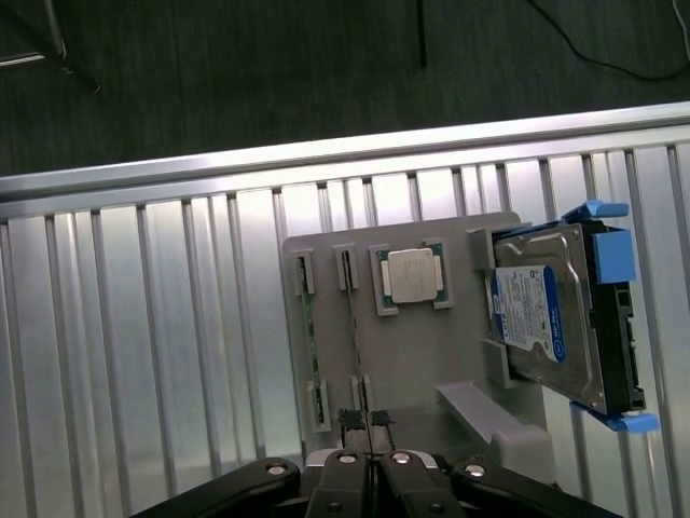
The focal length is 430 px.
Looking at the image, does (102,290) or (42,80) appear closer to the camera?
(102,290)

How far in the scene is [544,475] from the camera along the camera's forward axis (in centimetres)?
22.5

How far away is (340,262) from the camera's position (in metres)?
0.342

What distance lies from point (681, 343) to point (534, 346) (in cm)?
20.0

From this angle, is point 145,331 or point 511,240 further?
point 145,331

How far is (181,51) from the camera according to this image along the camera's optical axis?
1247 mm

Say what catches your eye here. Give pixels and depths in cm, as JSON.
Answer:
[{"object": "grey tray", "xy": [431, 357], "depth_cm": 36.3}, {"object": "ram", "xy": [309, 332], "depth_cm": 35.0}]

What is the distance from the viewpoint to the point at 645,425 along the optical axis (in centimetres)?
20.6

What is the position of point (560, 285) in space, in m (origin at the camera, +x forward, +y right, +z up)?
(0.245, 0.125, -0.012)

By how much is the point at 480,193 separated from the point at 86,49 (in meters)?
1.365

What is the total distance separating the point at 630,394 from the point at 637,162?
26.1 centimetres

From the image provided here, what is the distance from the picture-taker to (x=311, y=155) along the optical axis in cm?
37.4

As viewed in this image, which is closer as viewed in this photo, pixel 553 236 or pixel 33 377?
pixel 553 236

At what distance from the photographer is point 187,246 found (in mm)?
370

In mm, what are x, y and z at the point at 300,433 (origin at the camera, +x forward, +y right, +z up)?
(364, -38, -146)

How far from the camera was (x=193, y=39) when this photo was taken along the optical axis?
1.251 m

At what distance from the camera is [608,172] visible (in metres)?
0.383

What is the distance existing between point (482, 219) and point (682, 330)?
210 mm
